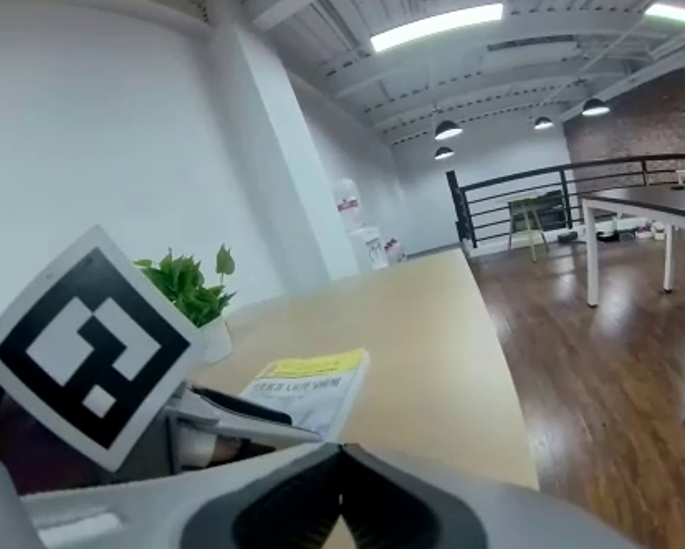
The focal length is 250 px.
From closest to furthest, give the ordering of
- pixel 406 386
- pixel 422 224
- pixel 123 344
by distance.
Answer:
pixel 123 344 < pixel 406 386 < pixel 422 224

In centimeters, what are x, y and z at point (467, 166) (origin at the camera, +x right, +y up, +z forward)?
(266.8, 243.1, 504.6)

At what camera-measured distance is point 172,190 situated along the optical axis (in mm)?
1017

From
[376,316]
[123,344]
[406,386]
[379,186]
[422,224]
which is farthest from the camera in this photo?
[422,224]

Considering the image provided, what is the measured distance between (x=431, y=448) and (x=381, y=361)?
6.06 inches

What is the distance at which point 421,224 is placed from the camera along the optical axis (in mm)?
5544

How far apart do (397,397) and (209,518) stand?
230mm

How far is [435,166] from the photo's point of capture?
5.223 meters

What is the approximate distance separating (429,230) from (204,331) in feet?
18.319

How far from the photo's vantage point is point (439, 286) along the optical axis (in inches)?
20.02

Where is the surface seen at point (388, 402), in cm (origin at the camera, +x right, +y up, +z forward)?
(4.8, -13.2, 23.3)

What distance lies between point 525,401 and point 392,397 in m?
1.078

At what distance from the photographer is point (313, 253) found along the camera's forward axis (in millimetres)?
1573

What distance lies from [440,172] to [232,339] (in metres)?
5.708

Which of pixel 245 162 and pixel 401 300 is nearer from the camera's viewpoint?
pixel 401 300

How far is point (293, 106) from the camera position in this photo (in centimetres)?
173.6

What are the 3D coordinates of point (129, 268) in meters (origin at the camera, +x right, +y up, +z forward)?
(-0.078, 0.005, 0.077)

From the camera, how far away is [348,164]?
3.424 metres

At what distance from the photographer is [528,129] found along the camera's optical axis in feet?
14.932

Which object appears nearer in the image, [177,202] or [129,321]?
[129,321]

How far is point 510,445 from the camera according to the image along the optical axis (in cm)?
13.8

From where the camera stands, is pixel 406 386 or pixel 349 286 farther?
pixel 349 286

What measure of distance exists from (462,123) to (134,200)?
6.073 meters
